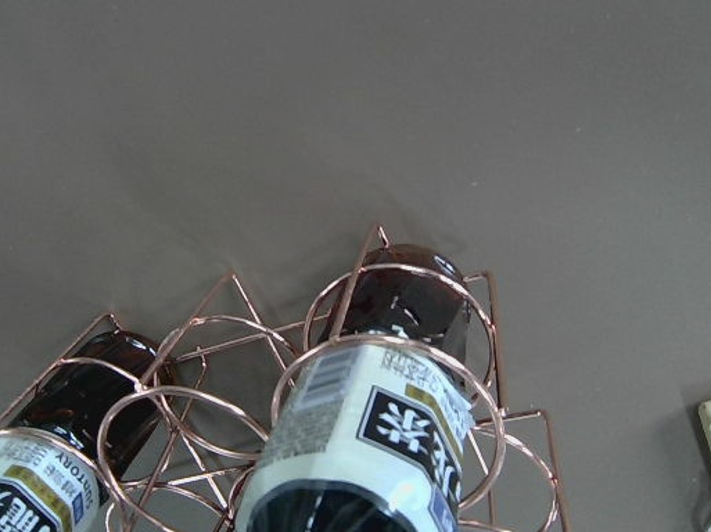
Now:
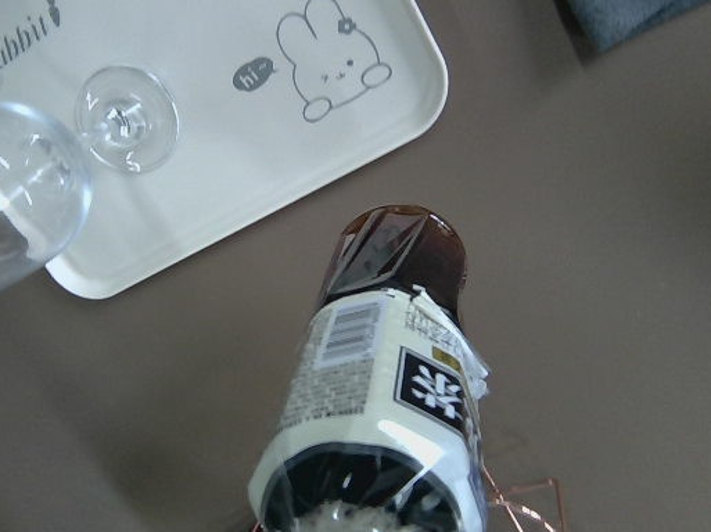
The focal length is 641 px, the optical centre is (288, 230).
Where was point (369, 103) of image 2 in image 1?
out of view
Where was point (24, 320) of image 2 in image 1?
out of view
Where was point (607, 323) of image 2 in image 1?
[543, 55]
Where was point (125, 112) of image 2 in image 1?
out of view
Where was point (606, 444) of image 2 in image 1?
[540, 252]
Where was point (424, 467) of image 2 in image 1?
moved
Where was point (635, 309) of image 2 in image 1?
[583, 29]
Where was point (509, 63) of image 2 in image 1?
out of view
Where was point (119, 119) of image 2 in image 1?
out of view
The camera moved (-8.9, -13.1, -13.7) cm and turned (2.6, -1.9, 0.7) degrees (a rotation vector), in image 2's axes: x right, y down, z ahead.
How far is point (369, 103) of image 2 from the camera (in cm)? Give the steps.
Match in image 1: out of view, so can't triangulate
Depth by eye ~ 39.9 cm
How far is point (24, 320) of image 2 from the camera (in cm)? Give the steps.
Match in image 1: out of view, so can't triangulate
Depth by eye ~ 51.6 cm
